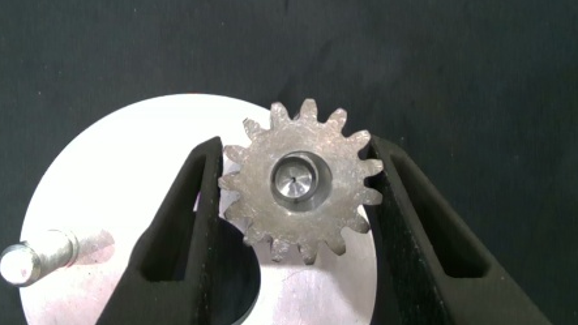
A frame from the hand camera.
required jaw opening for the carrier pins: 1.3 cm
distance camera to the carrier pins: 14.6 cm
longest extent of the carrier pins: 2.9 cm
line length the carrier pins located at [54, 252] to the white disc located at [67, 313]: 3.5 cm
